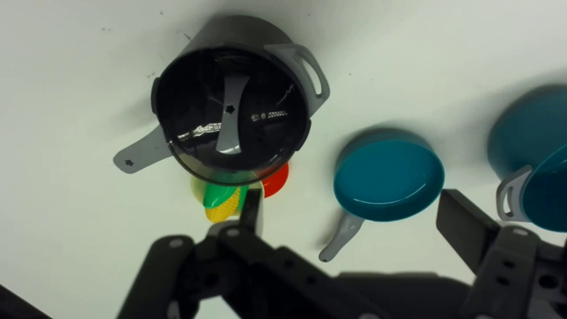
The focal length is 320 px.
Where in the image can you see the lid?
(230,117)

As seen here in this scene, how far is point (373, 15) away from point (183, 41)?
6.79 inches

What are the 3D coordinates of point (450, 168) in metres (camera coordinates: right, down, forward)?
(0.182, 0.008, 0.358)

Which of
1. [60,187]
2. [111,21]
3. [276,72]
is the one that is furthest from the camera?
[60,187]

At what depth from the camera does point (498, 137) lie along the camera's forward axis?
0.316 meters

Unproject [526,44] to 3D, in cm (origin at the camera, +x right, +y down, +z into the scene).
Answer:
(20.8, -10.1, 28.1)

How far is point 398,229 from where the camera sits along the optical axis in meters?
0.417

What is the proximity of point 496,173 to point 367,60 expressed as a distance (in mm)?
175

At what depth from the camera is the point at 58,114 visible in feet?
1.194

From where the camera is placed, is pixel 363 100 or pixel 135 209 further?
pixel 135 209

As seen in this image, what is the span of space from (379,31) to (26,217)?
53.3 centimetres

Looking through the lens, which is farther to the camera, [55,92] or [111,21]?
[55,92]

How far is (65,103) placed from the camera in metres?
0.354

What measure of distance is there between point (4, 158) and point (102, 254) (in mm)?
193

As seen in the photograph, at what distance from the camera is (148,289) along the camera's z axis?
88 millimetres

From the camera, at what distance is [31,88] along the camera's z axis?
34.6cm

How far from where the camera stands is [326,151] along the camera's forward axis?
0.359 meters

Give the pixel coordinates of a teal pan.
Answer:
(390, 174)

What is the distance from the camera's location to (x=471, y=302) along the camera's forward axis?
2.96 inches
